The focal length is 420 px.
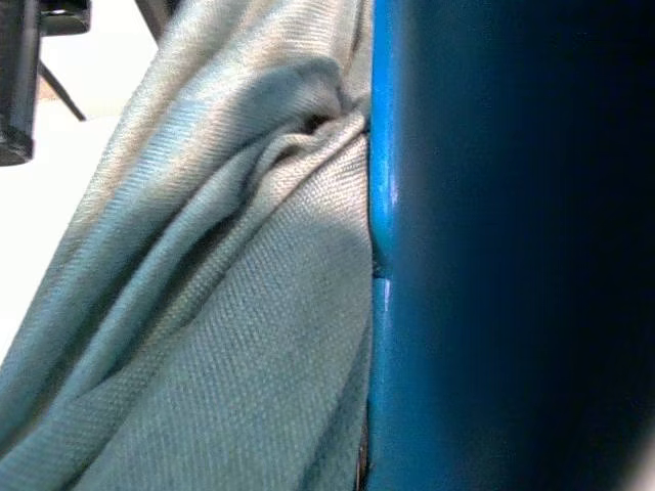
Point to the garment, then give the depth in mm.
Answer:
(206,308), 64 mm

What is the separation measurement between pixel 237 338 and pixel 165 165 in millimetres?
31

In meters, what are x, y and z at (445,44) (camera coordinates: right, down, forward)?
(0.025, -0.041, 0.086)

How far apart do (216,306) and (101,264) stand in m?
0.022

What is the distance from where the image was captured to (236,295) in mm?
63

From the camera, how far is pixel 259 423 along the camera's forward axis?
0.191 ft

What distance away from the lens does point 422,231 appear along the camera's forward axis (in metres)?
0.078

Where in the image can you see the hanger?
[461, 257]

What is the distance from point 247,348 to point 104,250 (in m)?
0.030

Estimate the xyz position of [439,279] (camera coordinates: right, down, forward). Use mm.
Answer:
(21, 8, 78)

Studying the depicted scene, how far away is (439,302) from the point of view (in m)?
0.078

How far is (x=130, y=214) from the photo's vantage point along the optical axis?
0.224 ft

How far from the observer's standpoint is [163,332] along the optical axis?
0.219ft

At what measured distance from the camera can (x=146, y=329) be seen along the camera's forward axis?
67mm

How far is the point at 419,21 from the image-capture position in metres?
0.085

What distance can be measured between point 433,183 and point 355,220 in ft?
0.057
